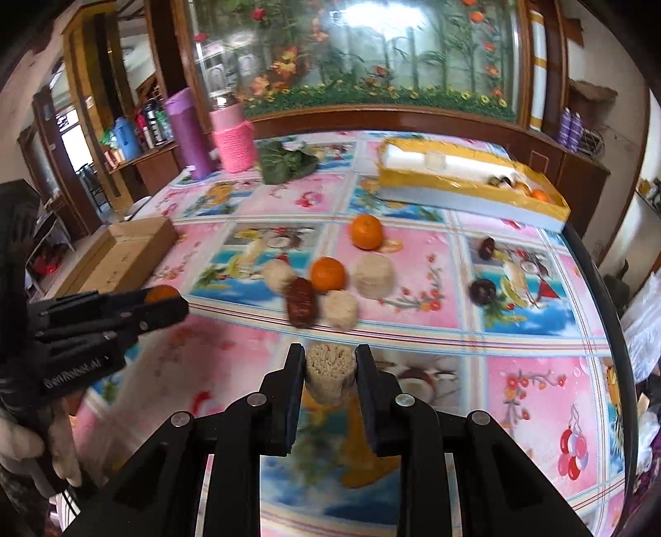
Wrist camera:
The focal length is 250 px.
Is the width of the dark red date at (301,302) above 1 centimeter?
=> yes
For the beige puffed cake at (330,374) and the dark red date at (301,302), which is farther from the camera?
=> the dark red date
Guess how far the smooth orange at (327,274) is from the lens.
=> 20.8 centimeters
